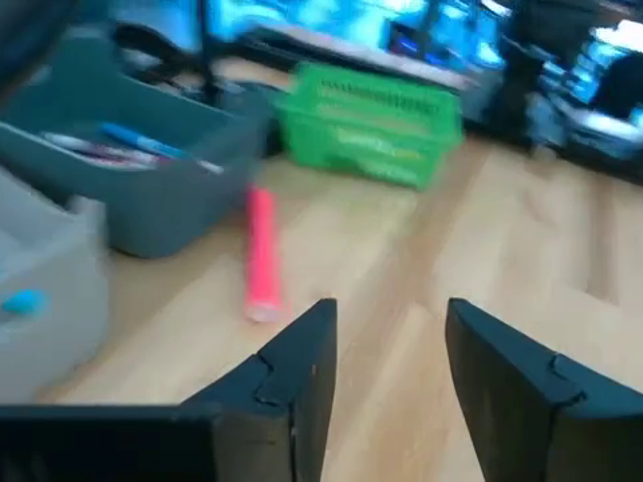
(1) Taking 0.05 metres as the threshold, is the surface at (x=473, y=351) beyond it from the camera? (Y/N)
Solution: Y
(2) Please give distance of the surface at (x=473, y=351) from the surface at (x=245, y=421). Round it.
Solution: 0.06 metres
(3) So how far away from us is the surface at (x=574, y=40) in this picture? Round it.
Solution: 0.41 metres
